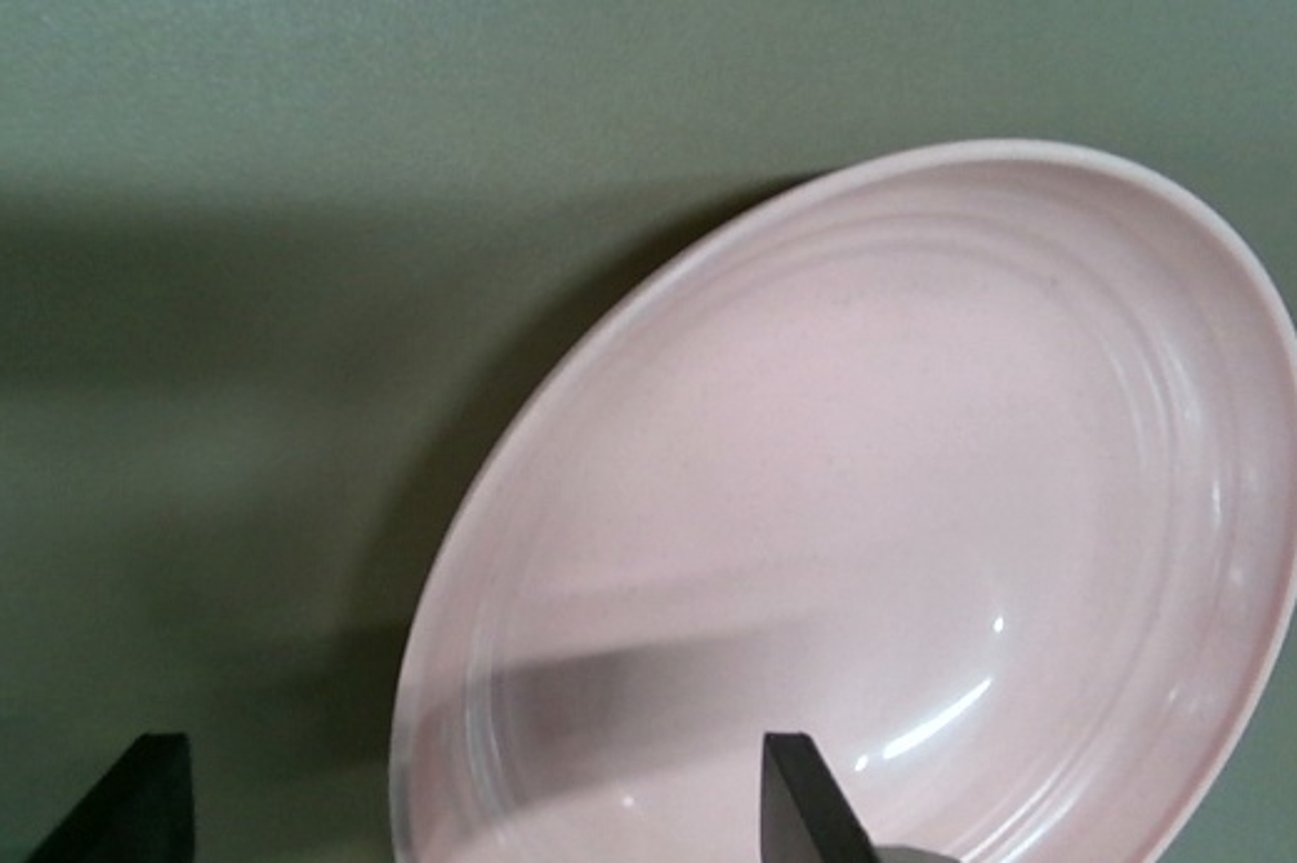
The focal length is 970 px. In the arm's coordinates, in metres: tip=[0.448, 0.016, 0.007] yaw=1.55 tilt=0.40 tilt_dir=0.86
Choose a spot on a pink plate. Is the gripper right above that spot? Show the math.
Pink plate: at (906, 502)
Going straight down, the gripper lands at: (468, 729)
Gap right in the image ~ 0.093 m
Gap up in the image ~ 0.026 m
Image right, in the arm's axes = (cos(yaw), sin(yaw)) = (cos(1.55), sin(1.55)) = (0.021, 1.000)
Image up, in the arm's axes = (-sin(yaw), cos(yaw)) = (-1.000, 0.021)
Move = gap right * image right + gap up * image up = 0.093 * (0.021, 1.000) + 0.026 * (-1.000, 0.021) = (-0.024, 0.094) m
Goal = tip + move = (0.448, 0.016) + (-0.024, 0.094) = (0.424, 0.110) m
Length of the move = sqrt((-0.024)**2 + 0.094**2) = 0.097 m
Lined up (within 0.02 m)? 0.097 >= 0.02, so no
